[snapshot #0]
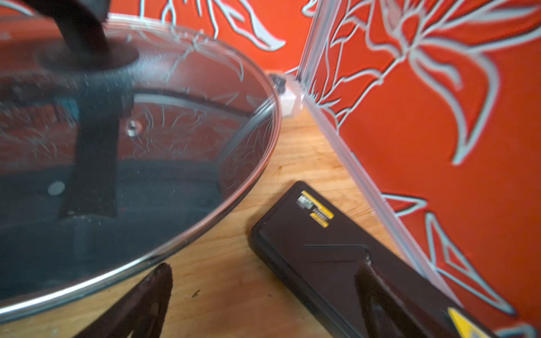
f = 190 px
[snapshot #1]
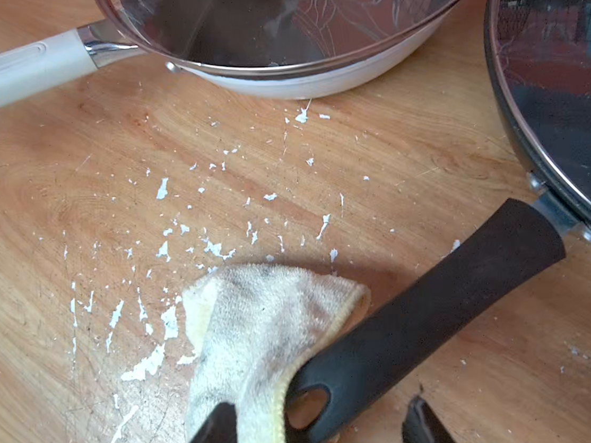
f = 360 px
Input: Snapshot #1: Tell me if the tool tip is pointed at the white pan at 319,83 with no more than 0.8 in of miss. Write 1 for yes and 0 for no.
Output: 0
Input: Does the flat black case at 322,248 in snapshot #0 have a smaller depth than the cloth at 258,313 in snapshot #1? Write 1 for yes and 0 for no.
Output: 1
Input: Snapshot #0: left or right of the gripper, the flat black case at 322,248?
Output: Right.
